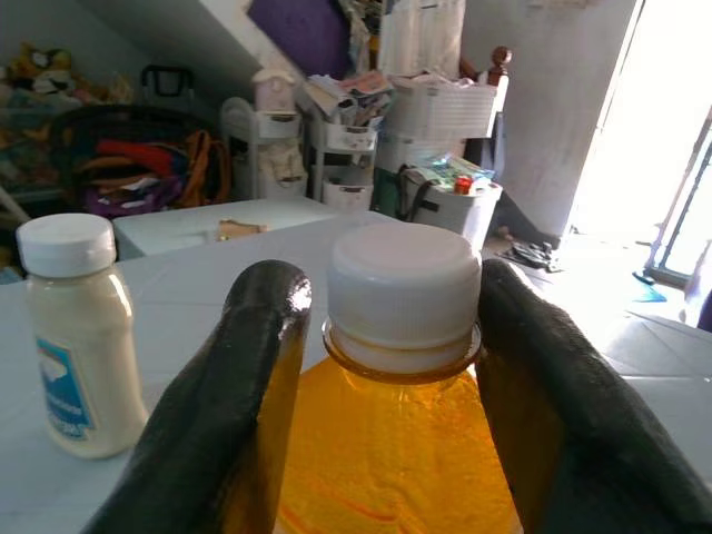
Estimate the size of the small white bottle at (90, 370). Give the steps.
Real size ≈ 14.3 cm
Edge pixels: (65, 214), (104, 457)
Apparent size = √((104 - 65)² + (457 - 214)²) = 246 px
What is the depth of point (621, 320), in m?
0.527
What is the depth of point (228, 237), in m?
1.290
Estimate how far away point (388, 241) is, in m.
0.089
